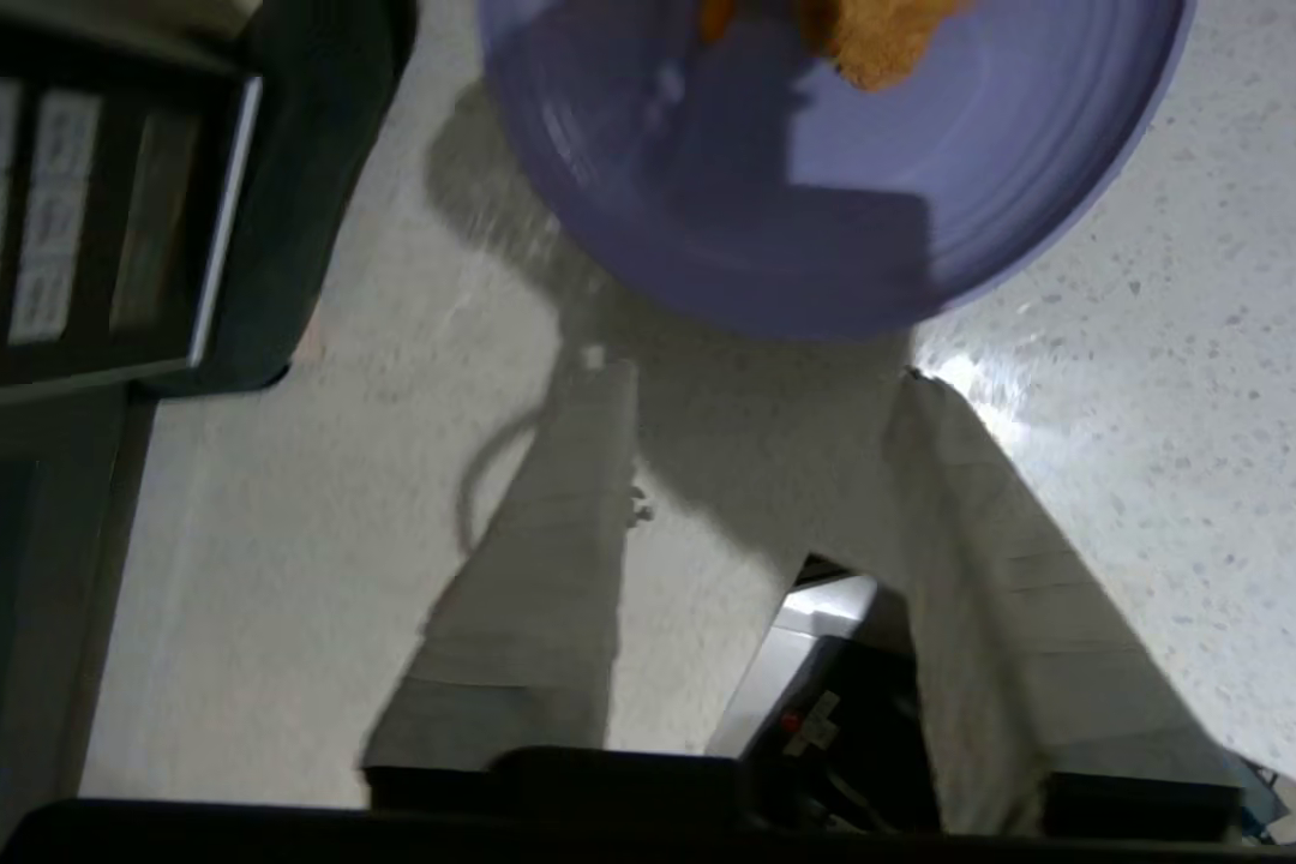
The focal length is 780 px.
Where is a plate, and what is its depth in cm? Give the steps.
Position in the image: (757, 216)
Endpoints: (523, 169), (1121, 169)
Size in the image = 1121 - 523 = 598 px
True size ≈ 17.4 cm
Distance from the camera = focal length · true size / size in the image = 780 · 17.4 / 598 = 22.7 cm
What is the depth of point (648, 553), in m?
0.295
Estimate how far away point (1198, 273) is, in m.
0.237
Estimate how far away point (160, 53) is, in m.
0.216
